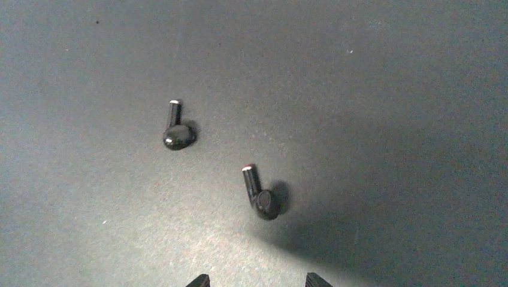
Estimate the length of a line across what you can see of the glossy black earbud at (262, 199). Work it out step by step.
Real span ≈ 3.1 cm
Opposite edges: (242, 170), (274, 217)
Span in the image = sqrt((274 - 242)^2 + (217 - 170)^2) = 57 px
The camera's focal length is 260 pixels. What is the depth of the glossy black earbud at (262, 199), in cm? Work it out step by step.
Distance from the camera = focal length * real span / span in the image = 260 * 3.1 / 57 = 14.1 cm
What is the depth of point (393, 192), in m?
0.129
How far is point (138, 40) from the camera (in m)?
0.178
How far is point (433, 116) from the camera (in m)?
0.128
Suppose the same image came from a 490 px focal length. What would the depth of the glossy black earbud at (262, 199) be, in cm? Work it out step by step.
Distance from the camera = focal length * real span / span in the image = 490 * 3.1 / 57 = 26.6 cm
